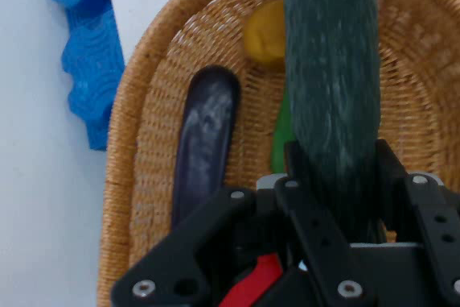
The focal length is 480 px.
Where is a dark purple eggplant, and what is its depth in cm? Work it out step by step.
Position in the image: (204, 143)
Edge pixels: (179, 143), (228, 153)
Apparent span = sqrt((228 - 179)^2 + (153 - 143)^2) = 50 px
True span ≈ 3.5 cm
Depth = focal length * true span / apparent span = 480 * 3.5 / 50 = 33.6 cm
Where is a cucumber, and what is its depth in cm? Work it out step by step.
Position in the image: (333, 65)
Edge pixels: (286, 81), (379, 76)
Apparent span = sqrt((379 - 286)^2 + (81 - 76)^2) = 93 px
True span ≈ 3.3 cm
Depth = focal length * true span / apparent span = 480 * 3.3 / 93 = 17.0 cm
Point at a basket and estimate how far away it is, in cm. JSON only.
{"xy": [153, 161], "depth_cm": 35.1}
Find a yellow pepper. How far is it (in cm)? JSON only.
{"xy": [263, 32], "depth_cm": 30.8}
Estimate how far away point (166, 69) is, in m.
0.349
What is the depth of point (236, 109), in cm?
34.8
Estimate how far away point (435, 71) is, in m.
0.304
